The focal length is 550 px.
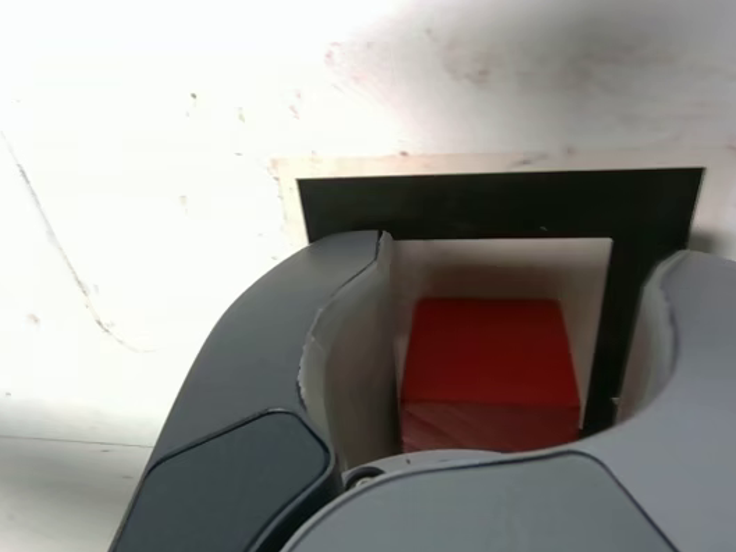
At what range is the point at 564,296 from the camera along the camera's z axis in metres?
0.15

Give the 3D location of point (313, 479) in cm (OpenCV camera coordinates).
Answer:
(-0.7, 2.5, 6.6)

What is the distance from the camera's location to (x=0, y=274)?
0.581ft

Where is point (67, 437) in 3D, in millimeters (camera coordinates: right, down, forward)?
(-122, 66, 221)

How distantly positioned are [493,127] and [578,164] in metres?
0.02

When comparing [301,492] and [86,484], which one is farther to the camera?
[86,484]

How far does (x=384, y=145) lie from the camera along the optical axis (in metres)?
0.13

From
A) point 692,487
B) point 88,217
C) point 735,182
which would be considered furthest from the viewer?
point 88,217

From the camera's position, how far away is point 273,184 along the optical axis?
0.14m

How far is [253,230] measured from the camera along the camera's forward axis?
0.15 metres

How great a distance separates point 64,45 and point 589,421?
0.587 feet

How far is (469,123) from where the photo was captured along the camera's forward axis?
125 mm

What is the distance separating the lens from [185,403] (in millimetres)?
80

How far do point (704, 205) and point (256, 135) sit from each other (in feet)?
0.36

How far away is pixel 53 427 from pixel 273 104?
17.0 cm

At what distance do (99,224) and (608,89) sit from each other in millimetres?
139

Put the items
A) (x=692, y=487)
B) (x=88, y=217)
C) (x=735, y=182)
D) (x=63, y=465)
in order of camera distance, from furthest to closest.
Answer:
1. (x=63, y=465)
2. (x=88, y=217)
3. (x=735, y=182)
4. (x=692, y=487)

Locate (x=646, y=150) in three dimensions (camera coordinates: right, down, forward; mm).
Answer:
(63, -28, 121)

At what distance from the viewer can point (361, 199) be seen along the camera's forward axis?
0.14 m

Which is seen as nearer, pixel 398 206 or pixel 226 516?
pixel 226 516

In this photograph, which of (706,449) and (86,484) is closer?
(706,449)

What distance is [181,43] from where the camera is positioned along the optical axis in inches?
4.98

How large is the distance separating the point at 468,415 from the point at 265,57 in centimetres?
9.3
